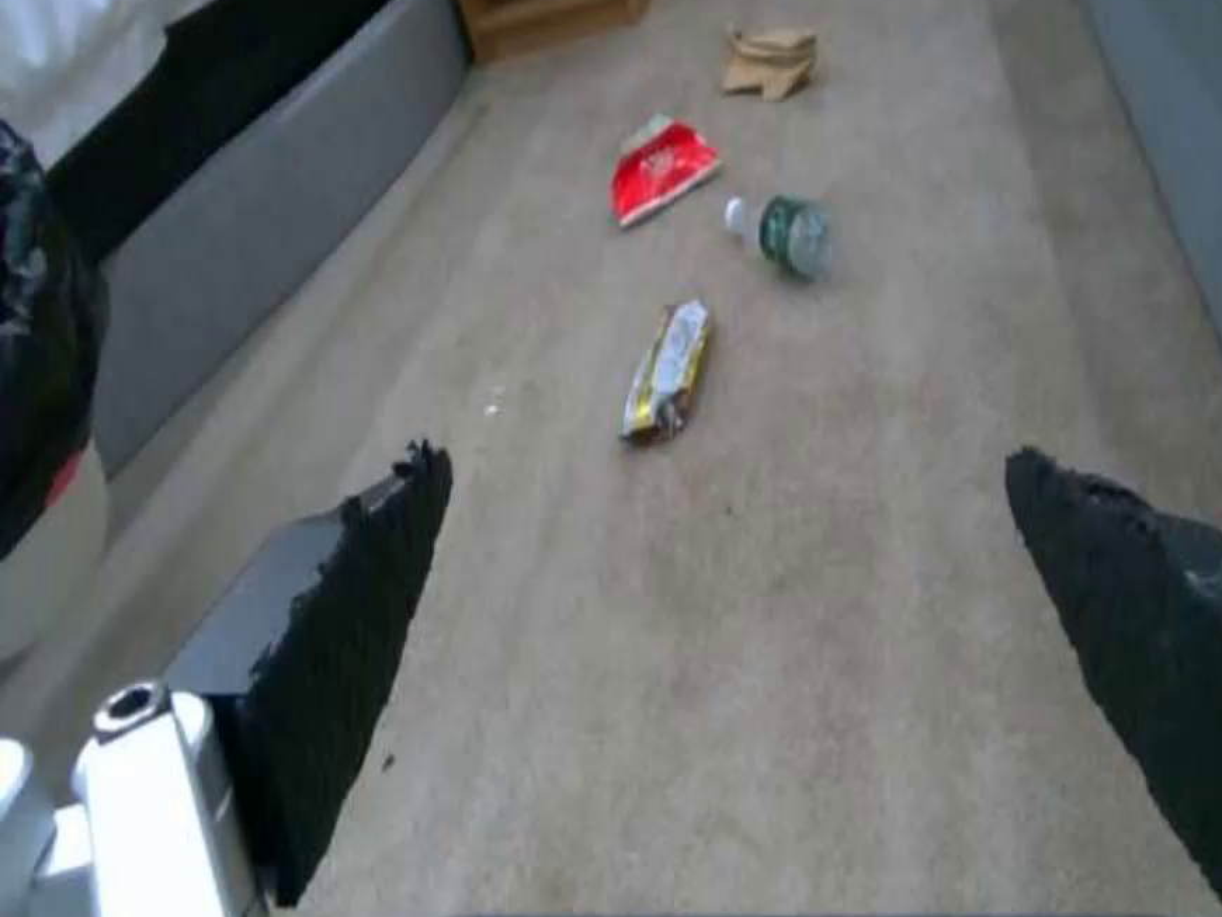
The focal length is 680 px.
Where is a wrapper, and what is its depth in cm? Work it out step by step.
Pixel: (669, 370)
Edges: (647, 437), (692, 301)
Size in the image = sqrt((692 - 647)^2 + (437 - 301)^2) = 143 px
Real size ≈ 15.8 cm
Distance from the camera = focal length * real size / size in the image = 680 * 15.8 / 143 = 75.1 cm
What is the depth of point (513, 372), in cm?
83.3
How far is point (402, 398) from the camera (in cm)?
86.7
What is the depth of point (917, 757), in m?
0.450
